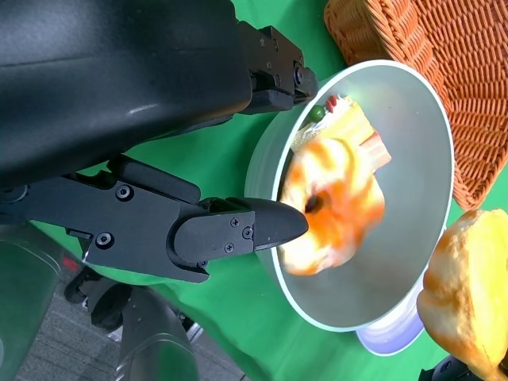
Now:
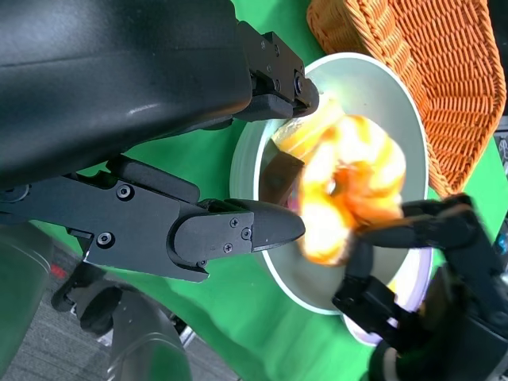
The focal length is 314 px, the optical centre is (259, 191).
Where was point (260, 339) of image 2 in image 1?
[269, 348]
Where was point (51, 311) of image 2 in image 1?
[64, 302]
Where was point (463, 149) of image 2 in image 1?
[486, 155]
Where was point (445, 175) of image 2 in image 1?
[466, 183]
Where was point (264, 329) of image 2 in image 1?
[273, 338]
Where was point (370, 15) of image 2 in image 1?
[392, 16]
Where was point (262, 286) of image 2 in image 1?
[272, 295]
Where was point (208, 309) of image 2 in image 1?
[216, 320]
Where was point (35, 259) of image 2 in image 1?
[45, 261]
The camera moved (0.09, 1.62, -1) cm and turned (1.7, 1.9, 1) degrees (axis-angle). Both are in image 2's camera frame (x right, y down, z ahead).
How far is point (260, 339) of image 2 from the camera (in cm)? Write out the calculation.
In image 1: (269, 348)
Lens distortion: small
With the camera's turn undone = (269, 348) rotated by (-1.7, -1.9, -1) degrees = (262, 360)
Parallax in y = 360 - 339 = 21 px
Pixels from centre = 360 - 191 = 169 px
Depth = (focal length · move down - pixels from centre · move ahead) / parallax = (314 · 1.62 - 169 · (-1)) / 21 = (508.68 - (-169)) / 21 = 677.68 / 21 = 32.3 cm
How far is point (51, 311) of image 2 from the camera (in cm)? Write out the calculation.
In image 1: (64, 302)
Lens distortion: small
With the camera's turn undone = (64, 302) rotated by (-1.7, -1.9, -1) degrees = (49, 319)
Parallax in y = 319 - 311 = 8 px, too small to triangulate
Depth by eye ≈ 82.7 cm
